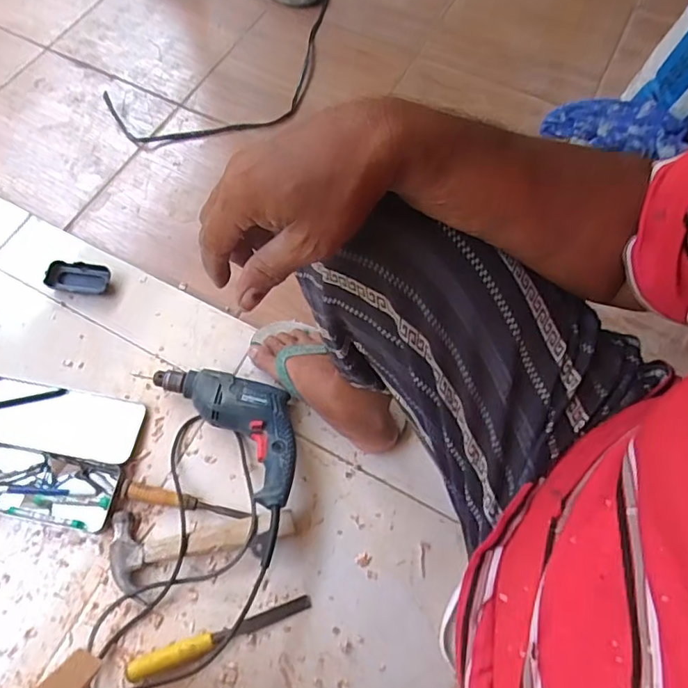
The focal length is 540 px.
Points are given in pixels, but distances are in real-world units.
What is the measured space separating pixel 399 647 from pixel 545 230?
23.34 inches

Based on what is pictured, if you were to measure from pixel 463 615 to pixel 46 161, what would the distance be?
1.148 meters

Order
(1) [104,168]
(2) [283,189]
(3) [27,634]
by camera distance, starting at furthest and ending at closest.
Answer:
1. (1) [104,168]
2. (3) [27,634]
3. (2) [283,189]

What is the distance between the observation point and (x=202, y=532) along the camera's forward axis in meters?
0.739

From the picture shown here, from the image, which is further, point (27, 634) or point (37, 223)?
point (37, 223)

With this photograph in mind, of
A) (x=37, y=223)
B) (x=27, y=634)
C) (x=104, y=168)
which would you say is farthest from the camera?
(x=104, y=168)

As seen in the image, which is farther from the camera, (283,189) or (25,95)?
(25,95)

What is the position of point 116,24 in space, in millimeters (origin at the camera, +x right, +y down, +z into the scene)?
(-574, -804, 1262)

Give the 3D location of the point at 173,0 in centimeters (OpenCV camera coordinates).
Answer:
(-44.6, -89.7, 131.3)

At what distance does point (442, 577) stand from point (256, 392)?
1.184 feet

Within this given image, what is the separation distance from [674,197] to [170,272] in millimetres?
830

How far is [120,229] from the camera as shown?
101.4 cm

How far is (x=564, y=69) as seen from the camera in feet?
4.098

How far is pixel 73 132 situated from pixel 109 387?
0.641 m

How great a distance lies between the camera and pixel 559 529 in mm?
357

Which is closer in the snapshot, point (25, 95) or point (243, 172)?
point (243, 172)

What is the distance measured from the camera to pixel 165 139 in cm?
110.7

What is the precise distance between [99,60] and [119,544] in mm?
1111

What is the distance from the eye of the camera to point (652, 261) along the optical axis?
1.154 feet

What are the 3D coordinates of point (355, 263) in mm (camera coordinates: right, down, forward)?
(7, -60, 391)

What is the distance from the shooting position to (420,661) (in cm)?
71.7

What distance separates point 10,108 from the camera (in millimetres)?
1132

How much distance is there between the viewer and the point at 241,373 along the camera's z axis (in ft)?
2.829
